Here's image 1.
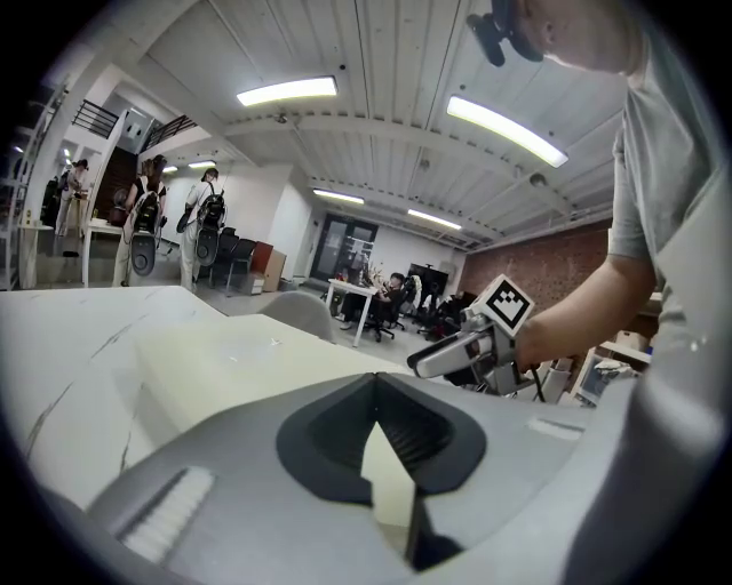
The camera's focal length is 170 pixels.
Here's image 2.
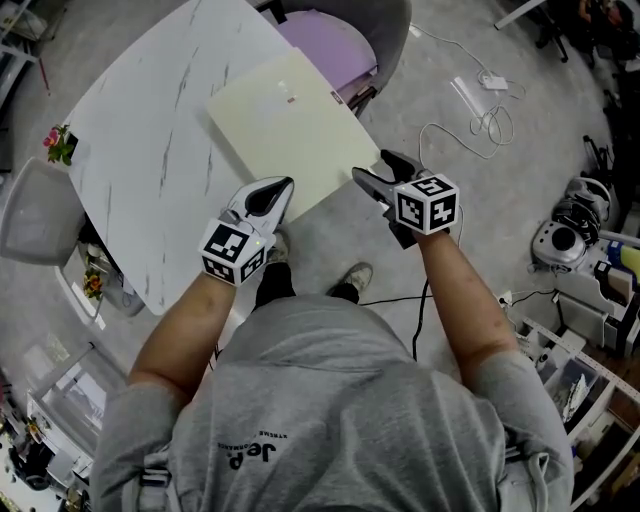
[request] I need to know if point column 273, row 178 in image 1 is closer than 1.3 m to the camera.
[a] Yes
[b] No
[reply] b
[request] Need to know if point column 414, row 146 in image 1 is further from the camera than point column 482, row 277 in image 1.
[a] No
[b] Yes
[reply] a
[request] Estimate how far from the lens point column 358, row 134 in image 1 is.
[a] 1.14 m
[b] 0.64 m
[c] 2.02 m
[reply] c
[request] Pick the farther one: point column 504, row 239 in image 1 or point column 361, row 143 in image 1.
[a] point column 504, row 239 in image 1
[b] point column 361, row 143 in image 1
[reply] a
